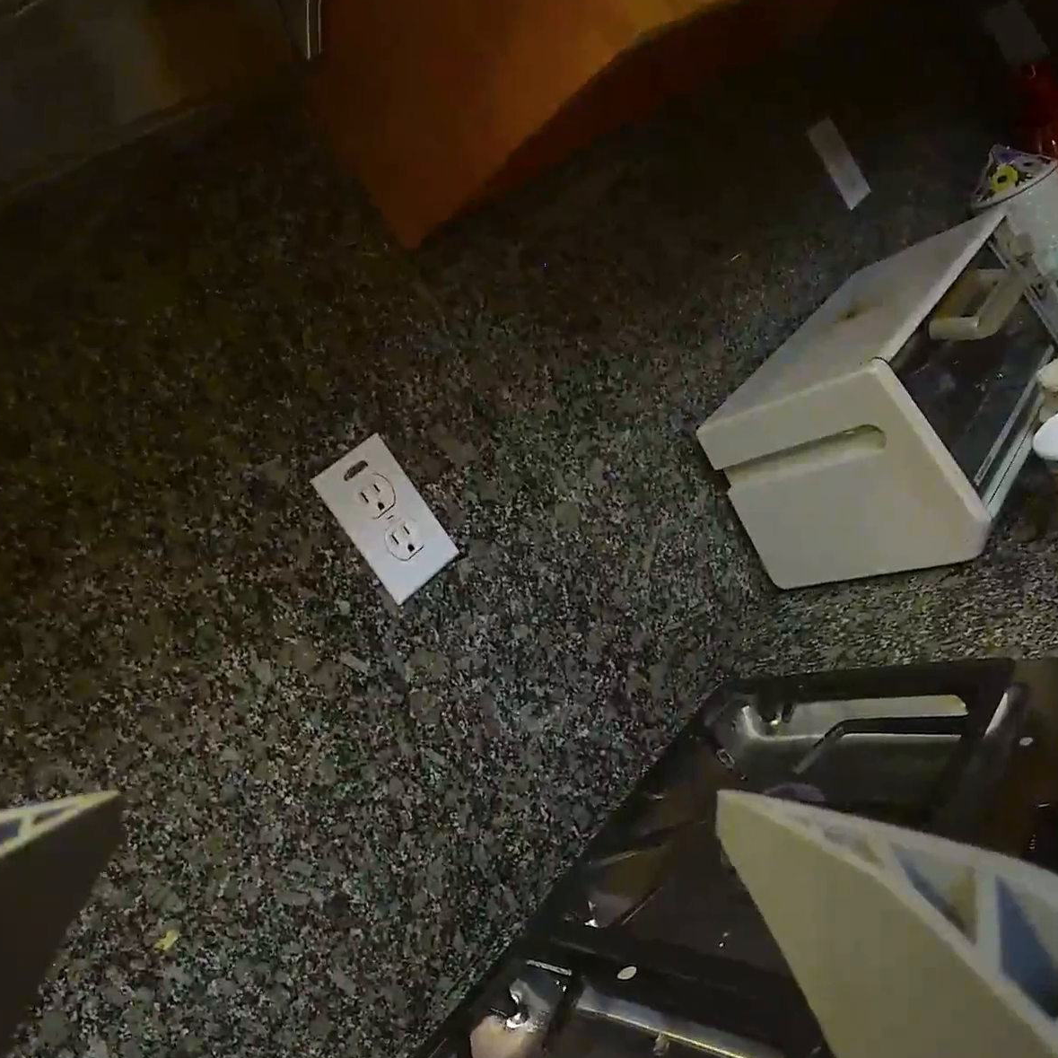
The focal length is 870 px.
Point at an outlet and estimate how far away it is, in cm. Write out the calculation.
Location: (365, 489)
Edge pixels: (343, 456), (428, 578)
Span in pixels = √((428 - 343)² + (578 - 456)²) = 149 px
Actual span ≈ 11.2 cm
Distance = focal length × actual span / span in pixels = 870 × 11.2 / 149 = 65.4 cm
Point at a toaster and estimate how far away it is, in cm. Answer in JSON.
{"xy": [868, 451], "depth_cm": 68.1}
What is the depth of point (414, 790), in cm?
63.2
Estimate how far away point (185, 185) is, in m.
0.608
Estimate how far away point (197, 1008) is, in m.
0.539
